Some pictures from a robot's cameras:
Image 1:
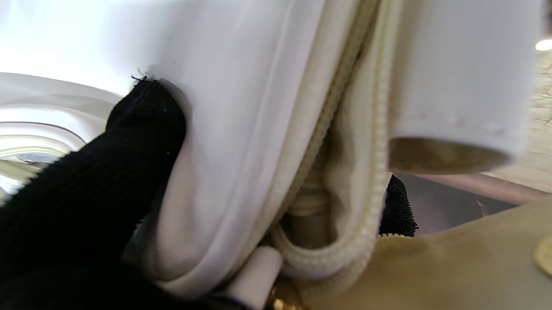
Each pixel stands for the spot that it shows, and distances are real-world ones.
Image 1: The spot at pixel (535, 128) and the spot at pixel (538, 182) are 210 mm apart.
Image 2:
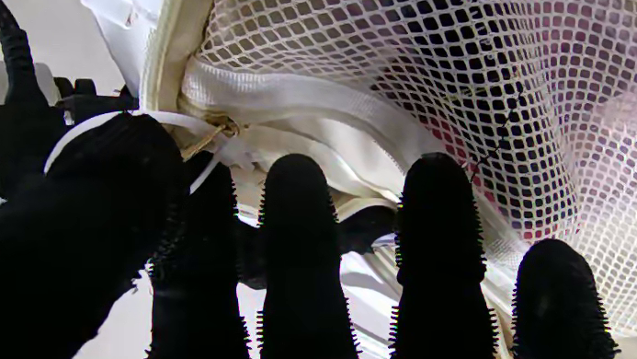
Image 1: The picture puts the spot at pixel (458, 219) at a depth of 385 mm.
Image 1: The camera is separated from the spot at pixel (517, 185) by 377 mm.
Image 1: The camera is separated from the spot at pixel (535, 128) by 193 mm.
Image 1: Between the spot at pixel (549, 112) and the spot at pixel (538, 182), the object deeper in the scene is the spot at pixel (538, 182).
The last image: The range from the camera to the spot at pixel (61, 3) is 735 mm.
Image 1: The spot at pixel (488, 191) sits 387 mm from the camera.
